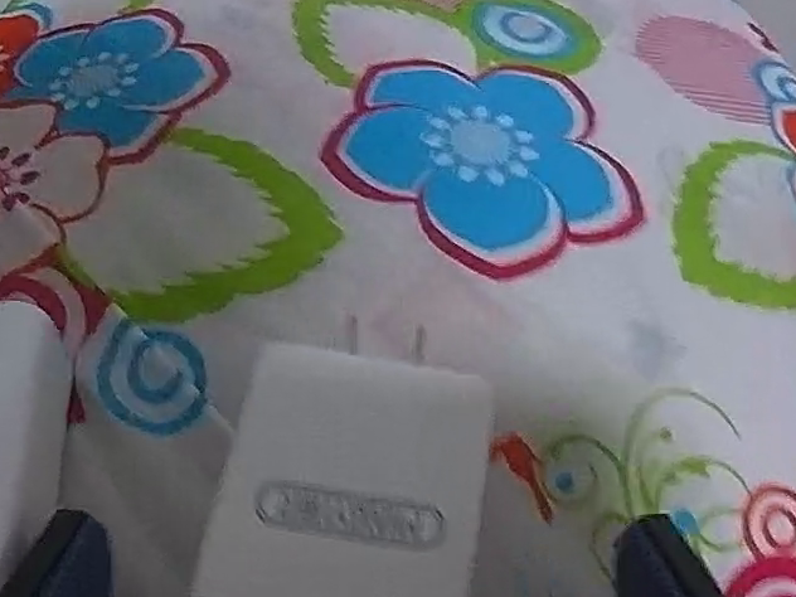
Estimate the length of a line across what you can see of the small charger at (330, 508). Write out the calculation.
Physical size ≈ 3.7 cm
Opposite edges: (219, 487), (477, 537)
Size in pixels = √((477 − 219)² + (537 − 487)²) = 263 px
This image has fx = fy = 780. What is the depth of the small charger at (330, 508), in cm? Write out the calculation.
Distance from the camera = focal length × physical size ÷ size in pixels = 780 × 3.7 ÷ 263 = 11.0 cm
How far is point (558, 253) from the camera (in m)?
0.172
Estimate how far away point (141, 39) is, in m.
0.224
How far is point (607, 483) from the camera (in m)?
0.136
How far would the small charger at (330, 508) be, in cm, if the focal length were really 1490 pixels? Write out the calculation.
Distance from the camera = focal length × physical size ÷ size in pixels = 1490 × 3.7 ÷ 263 = 21.0 cm
